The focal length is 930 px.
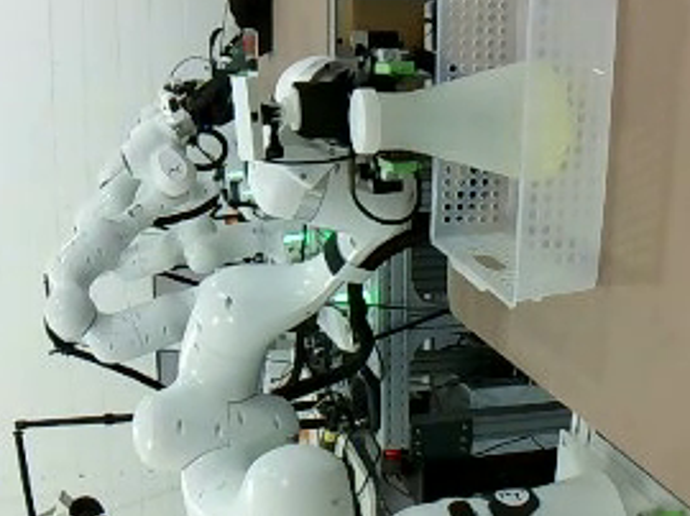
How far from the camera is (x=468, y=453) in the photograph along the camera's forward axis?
2.23 metres

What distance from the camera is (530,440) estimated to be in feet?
7.63

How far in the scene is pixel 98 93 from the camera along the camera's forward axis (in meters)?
4.82

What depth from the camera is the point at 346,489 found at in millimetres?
898

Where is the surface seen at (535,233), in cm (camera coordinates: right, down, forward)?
(14.6, -1.9, 70.3)

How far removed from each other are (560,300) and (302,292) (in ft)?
1.06

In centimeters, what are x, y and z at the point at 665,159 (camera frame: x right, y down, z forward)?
(21.8, -6.8, 60.4)

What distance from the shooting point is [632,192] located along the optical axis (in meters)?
0.65

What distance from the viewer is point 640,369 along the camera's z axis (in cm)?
64.8

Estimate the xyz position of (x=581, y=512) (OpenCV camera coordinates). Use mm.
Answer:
(243, 259, 906)

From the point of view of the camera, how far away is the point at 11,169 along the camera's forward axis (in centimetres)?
478.5

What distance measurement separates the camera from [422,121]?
29.67 inches

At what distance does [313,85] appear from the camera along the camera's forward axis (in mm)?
815

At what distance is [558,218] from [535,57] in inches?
4.93
